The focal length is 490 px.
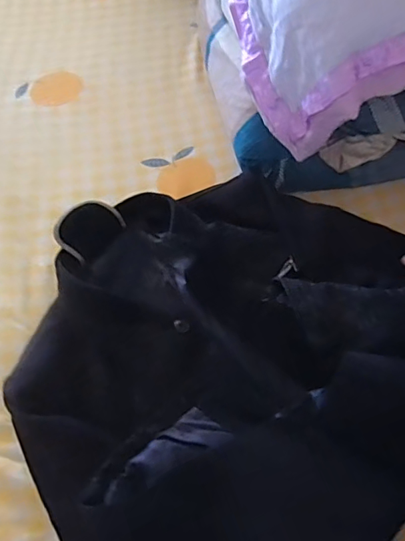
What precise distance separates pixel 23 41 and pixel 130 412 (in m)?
0.865

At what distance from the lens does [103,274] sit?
0.689 m

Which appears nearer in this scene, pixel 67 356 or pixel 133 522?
pixel 133 522

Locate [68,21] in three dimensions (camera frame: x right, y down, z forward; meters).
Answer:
(-0.279, -0.534, 1.100)

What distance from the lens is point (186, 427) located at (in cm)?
55.2

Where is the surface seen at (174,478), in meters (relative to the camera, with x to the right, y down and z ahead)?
(-0.026, 0.220, 0.518)

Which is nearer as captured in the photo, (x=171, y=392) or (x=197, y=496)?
(x=197, y=496)

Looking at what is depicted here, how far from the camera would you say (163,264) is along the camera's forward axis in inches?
27.27

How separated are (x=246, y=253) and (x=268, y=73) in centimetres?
23.7

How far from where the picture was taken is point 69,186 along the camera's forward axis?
2.681ft

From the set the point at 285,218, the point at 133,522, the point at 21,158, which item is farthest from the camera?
the point at 21,158

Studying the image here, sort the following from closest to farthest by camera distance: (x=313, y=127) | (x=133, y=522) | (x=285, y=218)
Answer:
(x=133, y=522), (x=313, y=127), (x=285, y=218)

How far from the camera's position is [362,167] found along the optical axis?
743 mm

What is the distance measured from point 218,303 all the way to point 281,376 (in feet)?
0.423

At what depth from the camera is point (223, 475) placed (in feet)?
1.730

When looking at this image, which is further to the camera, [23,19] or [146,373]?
[23,19]

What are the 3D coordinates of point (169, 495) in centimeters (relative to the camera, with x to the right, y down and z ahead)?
(-3.1, 23.4, 51.0)

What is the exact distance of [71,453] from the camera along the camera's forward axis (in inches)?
21.87

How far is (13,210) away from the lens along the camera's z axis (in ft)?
2.665

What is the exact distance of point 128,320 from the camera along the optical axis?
2.098ft

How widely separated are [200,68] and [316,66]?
0.445m

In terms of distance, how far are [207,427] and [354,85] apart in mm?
427

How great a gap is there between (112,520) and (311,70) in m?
0.534
